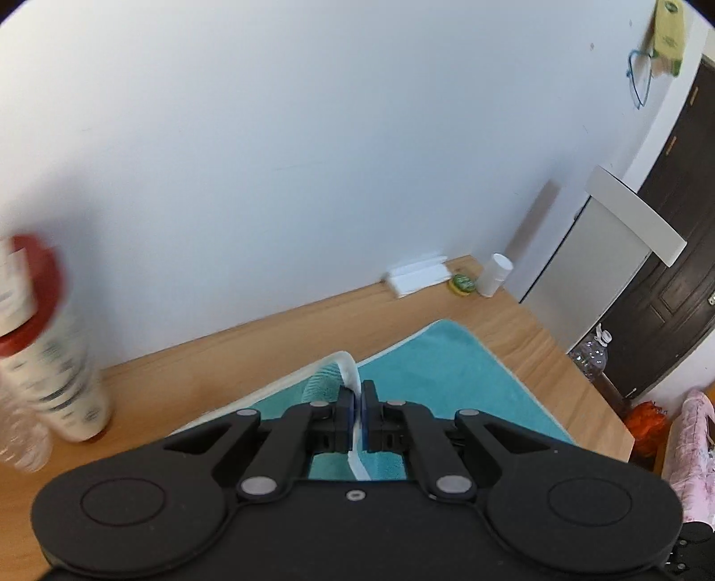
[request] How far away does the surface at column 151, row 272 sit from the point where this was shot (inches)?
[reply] 9.6 inches
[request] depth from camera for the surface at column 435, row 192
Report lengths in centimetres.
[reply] 41.8 centimetres
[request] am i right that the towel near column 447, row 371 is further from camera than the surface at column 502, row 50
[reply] Yes
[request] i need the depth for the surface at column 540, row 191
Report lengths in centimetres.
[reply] 62.4 centimetres
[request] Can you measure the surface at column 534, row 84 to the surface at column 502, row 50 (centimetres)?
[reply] 11.2 centimetres
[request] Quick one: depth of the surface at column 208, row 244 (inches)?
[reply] 10.5 inches
